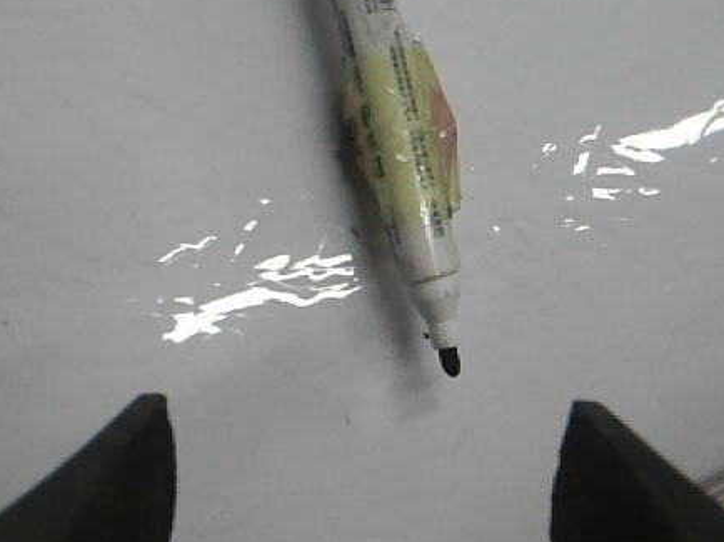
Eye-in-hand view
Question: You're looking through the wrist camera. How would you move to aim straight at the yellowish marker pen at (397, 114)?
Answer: That's 9 mm to the right and 27 mm up.

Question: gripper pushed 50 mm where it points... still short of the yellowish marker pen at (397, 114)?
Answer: Yes.

